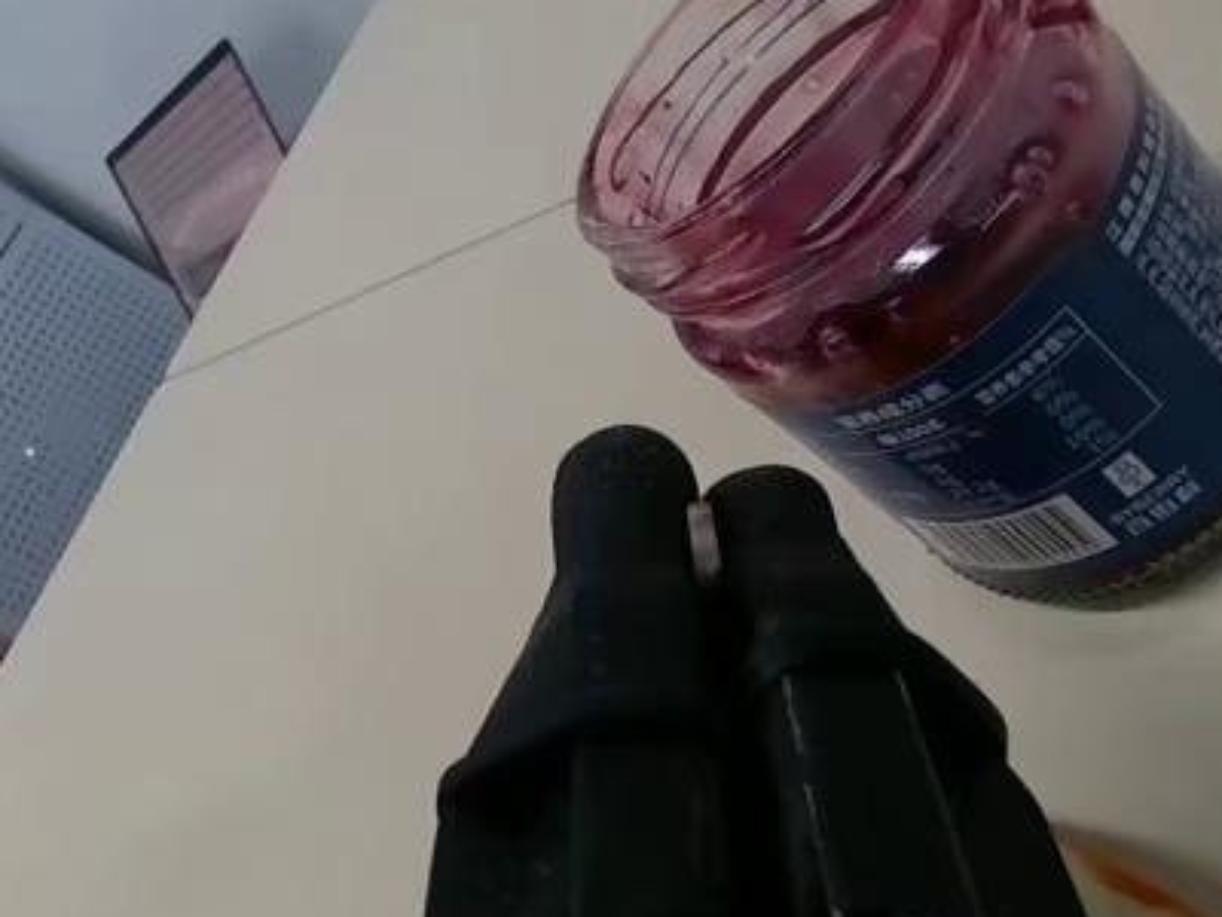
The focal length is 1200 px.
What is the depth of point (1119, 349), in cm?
12.7
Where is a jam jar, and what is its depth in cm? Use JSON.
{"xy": [905, 197], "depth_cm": 11.4}
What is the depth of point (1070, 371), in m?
0.13
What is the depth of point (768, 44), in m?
0.14
